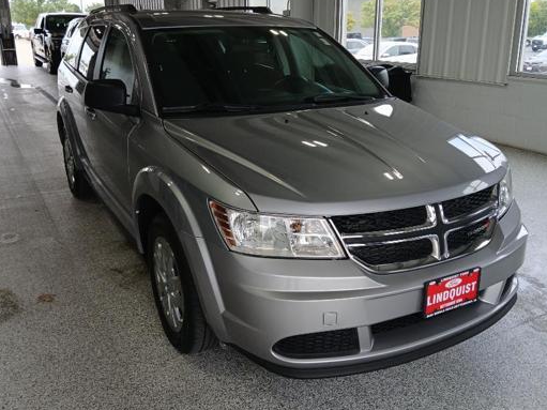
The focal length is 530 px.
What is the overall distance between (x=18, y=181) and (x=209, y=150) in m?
4.06

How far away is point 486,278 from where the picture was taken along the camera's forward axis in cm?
214

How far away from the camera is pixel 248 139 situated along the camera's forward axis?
2.33 meters

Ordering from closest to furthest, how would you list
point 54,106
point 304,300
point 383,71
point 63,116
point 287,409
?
point 304,300 < point 287,409 < point 383,71 < point 63,116 < point 54,106

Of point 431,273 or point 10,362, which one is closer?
point 431,273

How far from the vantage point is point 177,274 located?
241 cm

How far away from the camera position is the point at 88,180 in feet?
14.4

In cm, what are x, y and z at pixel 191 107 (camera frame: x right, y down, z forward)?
(-41, -49, 265)

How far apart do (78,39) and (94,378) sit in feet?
9.76

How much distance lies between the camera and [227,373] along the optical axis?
2456 millimetres

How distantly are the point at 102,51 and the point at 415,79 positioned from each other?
6276 millimetres

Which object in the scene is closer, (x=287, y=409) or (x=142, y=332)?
(x=287, y=409)

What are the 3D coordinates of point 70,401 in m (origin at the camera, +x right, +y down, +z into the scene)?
(-0.85, 0.83, 2.27)

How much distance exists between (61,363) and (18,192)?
3.13 meters

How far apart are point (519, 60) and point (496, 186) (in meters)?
5.61

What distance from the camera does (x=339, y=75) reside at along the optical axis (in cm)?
328

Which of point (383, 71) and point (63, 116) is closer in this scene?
point (383, 71)

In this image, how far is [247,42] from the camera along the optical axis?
3.10m

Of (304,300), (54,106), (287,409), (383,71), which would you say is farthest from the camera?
(54,106)

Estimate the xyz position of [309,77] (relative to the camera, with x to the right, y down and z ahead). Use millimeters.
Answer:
(218, -762, 3162)

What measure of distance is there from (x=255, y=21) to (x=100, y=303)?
6.33 ft

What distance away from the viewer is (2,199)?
4.94 meters

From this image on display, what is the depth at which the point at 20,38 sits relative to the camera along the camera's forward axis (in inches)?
1670
